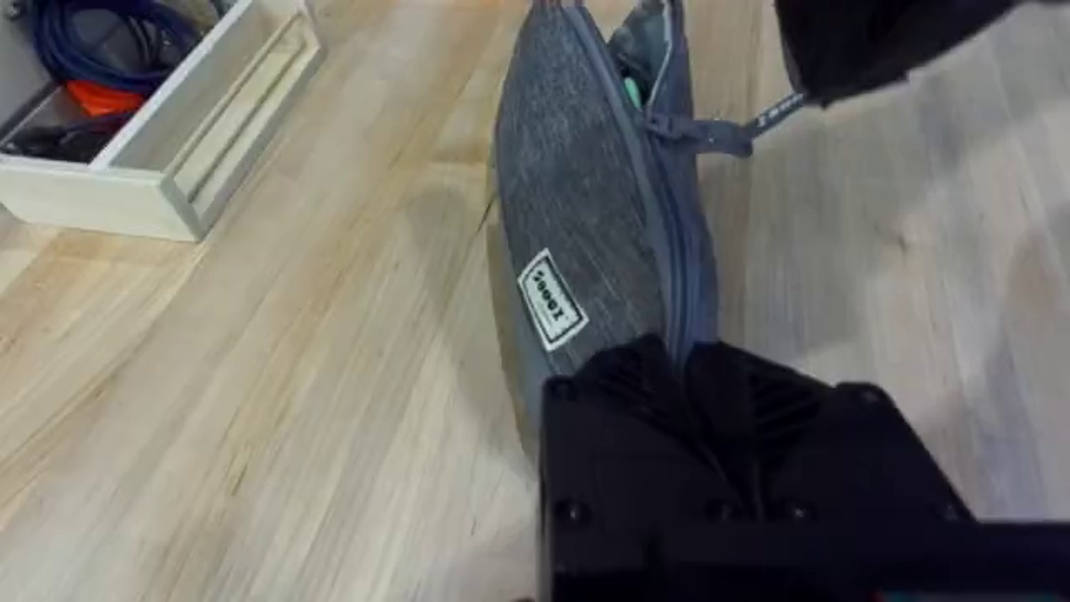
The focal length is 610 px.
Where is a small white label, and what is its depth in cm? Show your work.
Pixel: (559, 316)
Edge pixels: (529, 311), (567, 289)
Apparent span = sqrt((567 - 529)**2 + (311 - 289)**2) = 44 px
Physical span ~ 1.8 cm
Distance from the camera = focal length * physical span / apparent span = 610 * 1.8 / 44 = 25.0 cm
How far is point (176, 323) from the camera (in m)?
0.294
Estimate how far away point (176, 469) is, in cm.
25.0
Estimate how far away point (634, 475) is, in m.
0.113
